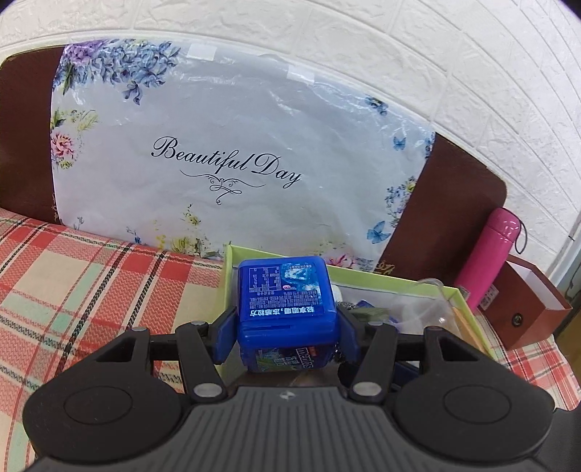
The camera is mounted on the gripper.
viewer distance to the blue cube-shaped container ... 12.8 cm
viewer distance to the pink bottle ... 33.2 cm
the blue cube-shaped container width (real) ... 4.9 cm
